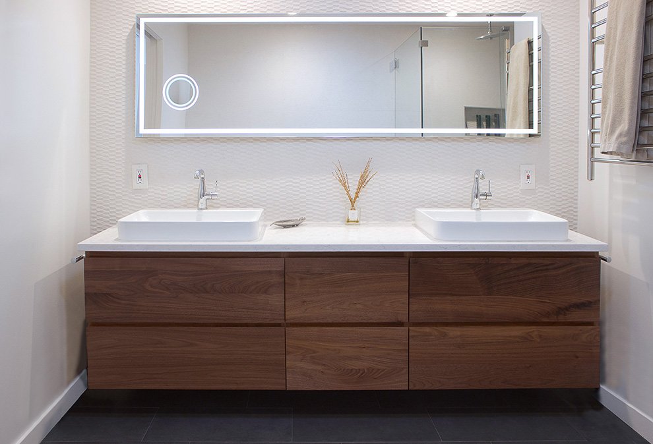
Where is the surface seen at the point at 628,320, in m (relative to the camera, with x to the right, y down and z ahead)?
(1.20, 0.39, 2.13)

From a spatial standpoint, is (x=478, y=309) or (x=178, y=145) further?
(x=178, y=145)

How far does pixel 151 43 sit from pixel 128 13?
0.18 meters

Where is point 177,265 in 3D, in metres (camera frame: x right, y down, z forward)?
(-0.56, 0.16, 2.02)

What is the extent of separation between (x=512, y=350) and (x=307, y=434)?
84 centimetres

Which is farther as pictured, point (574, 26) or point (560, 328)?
point (574, 26)

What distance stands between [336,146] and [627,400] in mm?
1623

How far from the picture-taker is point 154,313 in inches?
80.3

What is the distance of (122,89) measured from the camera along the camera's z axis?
249 centimetres

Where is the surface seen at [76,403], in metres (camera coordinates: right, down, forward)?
(-1.07, 0.78, 2.29)

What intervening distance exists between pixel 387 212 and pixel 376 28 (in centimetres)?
85

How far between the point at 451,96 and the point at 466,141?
0.22m

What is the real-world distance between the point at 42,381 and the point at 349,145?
161 cm

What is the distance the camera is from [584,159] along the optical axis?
2463 mm

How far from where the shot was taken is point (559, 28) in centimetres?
249

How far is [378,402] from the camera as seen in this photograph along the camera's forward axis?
7.46 ft

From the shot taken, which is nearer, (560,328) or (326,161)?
(560,328)

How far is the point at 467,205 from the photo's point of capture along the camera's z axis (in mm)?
2559

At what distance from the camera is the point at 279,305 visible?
6.67 feet

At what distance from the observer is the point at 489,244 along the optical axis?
2.00 meters

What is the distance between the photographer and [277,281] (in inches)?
79.8
